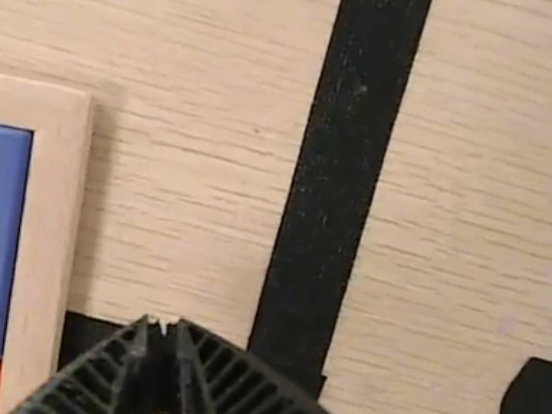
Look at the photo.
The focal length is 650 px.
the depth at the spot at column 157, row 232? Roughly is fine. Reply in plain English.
About 14 cm.
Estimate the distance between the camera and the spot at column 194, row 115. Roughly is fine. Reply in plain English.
Depth: 14 cm.
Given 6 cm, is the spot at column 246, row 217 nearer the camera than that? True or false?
false
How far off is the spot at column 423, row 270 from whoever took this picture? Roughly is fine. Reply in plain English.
15 cm from the camera.
